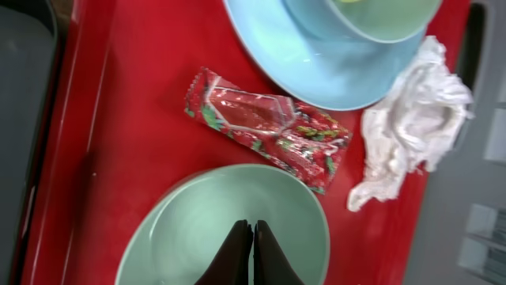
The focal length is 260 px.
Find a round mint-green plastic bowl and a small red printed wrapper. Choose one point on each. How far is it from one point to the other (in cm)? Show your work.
Round mint-green plastic bowl: at (197, 229), depth ≈ 16.0 cm
Small red printed wrapper: at (268, 127), depth ≈ 17.6 cm
Gap in the image plane ≈ 8.0 cm
Depth gap = 17.6 - 16.0 = 1.6 cm
Distance = √(gap in the image plane² + depth gap²) = √(8.0² + 1.6²) = 8.2 cm
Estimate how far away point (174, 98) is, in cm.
15.6
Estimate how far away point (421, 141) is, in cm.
22.4
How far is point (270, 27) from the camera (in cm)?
17.1
